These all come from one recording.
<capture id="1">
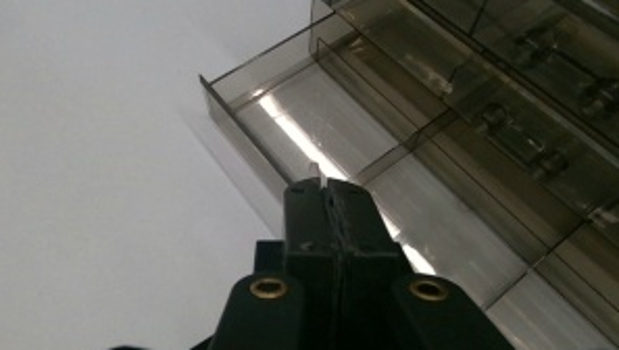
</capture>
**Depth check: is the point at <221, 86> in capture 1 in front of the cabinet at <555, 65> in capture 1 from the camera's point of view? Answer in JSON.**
{"answer": false}

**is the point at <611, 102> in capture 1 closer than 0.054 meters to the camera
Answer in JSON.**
{"answer": false}

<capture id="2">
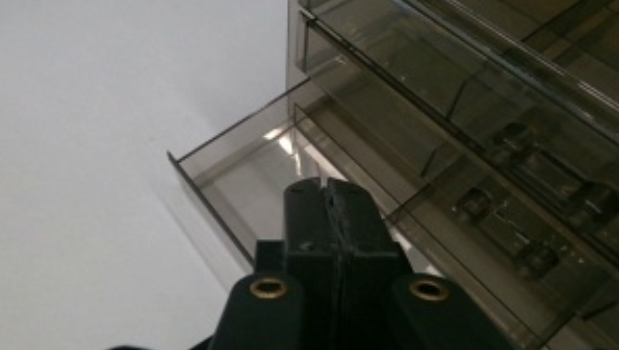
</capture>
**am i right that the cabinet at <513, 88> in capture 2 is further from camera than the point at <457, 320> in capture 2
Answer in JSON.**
{"answer": true}

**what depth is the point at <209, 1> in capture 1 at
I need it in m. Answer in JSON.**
{"answer_m": 0.272}

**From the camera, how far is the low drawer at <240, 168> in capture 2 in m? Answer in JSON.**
{"answer_m": 0.223}

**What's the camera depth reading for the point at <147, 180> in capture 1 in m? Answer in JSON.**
{"answer_m": 0.208}

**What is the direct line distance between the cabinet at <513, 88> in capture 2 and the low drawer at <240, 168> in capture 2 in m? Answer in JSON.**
{"answer_m": 0.132}

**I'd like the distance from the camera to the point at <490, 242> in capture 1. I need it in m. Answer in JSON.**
{"answer_m": 0.202}

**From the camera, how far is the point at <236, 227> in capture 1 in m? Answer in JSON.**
{"answer_m": 0.198}

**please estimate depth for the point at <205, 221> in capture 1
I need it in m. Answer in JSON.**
{"answer_m": 0.199}

